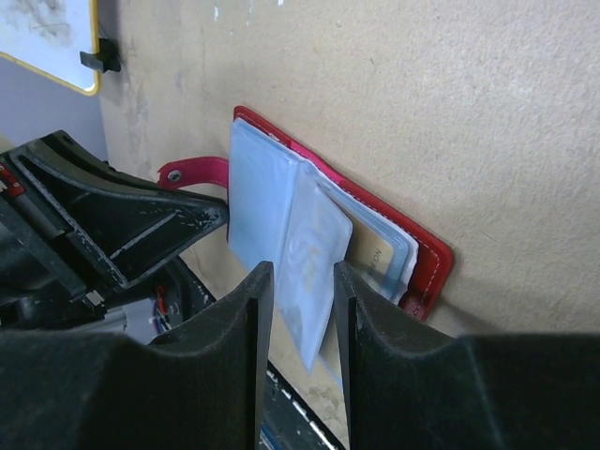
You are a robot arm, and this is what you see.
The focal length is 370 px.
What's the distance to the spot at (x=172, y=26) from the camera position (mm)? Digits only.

283

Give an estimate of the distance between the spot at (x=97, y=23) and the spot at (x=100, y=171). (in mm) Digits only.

245

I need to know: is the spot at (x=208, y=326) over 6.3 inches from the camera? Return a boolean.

false

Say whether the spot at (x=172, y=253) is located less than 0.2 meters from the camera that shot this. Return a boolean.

false

